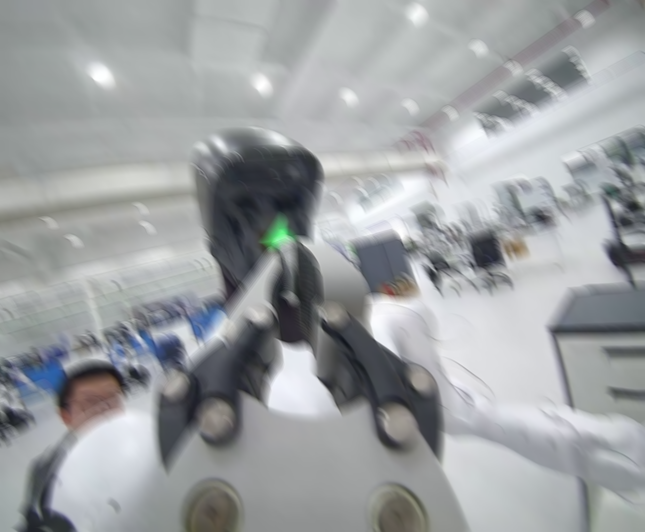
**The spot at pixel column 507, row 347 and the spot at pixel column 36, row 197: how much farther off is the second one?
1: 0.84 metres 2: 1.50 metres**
2: 1.50 metres

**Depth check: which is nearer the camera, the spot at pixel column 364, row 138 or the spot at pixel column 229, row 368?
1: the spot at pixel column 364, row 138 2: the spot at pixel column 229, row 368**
2: the spot at pixel column 229, row 368

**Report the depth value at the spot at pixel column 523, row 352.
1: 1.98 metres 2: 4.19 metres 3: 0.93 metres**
1: 1.98 metres

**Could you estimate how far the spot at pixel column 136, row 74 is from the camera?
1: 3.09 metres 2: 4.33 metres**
1: 3.09 metres

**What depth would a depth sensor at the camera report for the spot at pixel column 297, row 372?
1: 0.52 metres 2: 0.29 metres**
2: 0.29 metres

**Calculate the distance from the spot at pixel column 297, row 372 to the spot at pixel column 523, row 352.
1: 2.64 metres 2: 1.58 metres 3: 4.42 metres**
1: 2.64 metres

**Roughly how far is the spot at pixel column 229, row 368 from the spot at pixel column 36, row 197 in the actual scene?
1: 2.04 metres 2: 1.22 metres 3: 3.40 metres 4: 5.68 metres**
4: 5.68 metres

